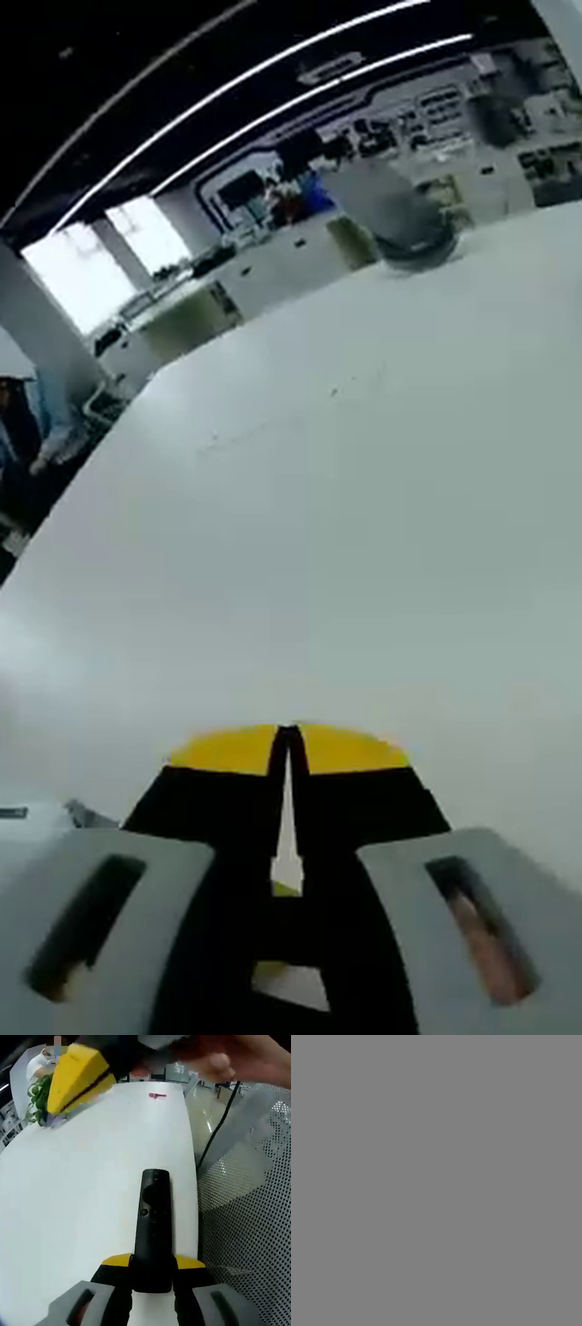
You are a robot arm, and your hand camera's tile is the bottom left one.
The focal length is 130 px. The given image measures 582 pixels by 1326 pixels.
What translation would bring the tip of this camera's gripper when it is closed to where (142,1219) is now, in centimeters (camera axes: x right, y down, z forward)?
(-0.9, -2.1, 0.1)

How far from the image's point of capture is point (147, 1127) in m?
0.272

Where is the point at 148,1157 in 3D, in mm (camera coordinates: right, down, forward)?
(4, -38, 208)

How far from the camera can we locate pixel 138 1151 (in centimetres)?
21.8

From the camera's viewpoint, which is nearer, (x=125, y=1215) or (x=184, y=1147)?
(x=125, y=1215)

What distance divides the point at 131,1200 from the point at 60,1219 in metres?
0.109

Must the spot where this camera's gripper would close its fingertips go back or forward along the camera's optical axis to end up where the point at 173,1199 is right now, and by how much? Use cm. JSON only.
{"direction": "forward", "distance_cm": 3.6}

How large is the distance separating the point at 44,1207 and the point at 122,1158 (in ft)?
0.523

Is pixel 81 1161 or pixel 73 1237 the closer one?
pixel 73 1237

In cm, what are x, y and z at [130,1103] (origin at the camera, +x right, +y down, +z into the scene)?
(-6.0, -28.5, 40.8)

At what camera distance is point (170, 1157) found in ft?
0.675

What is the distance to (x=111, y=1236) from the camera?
13.4 centimetres

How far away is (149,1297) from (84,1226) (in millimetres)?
113

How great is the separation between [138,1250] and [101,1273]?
4.3 cm

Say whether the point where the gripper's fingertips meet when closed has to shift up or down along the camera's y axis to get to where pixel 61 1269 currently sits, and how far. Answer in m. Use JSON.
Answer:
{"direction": "down", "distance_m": 0.050}

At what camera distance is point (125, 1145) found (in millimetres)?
231

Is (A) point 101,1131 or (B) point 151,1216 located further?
(A) point 101,1131

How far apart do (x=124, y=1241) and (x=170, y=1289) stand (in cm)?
7.2

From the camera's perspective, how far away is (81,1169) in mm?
202

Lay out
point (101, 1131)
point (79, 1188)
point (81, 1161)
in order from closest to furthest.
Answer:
point (79, 1188)
point (81, 1161)
point (101, 1131)

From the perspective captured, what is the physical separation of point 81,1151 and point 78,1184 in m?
0.087

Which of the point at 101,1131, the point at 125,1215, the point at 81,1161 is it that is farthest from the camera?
the point at 101,1131

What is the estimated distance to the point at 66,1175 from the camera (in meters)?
0.196

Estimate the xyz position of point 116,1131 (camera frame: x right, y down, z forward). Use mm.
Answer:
(-66, -109, 267)

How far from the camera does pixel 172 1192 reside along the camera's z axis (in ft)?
0.537

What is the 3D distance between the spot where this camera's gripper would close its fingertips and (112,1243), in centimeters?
4.6

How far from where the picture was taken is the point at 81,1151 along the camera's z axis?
0.234m
